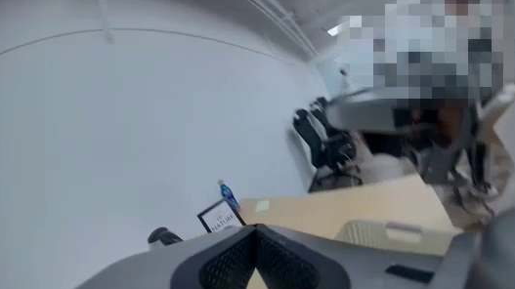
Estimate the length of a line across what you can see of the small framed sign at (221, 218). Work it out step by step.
True size ≈ 15.0 cm
Edge pixels: (206, 229), (235, 210)
Size in pixels = √((235 − 206)² + (229 − 210)²) = 35 px
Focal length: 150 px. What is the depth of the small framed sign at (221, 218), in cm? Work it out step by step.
Distance = focal length × true size ÷ size in pixels = 150 × 15.0 ÷ 35 = 64.3 cm
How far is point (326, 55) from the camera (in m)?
3.884
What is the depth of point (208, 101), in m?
1.056
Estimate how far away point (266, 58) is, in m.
2.156
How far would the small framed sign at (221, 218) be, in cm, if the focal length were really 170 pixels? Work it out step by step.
Distance = focal length × true size ÷ size in pixels = 170 × 15.0 ÷ 35 = 72.9 cm
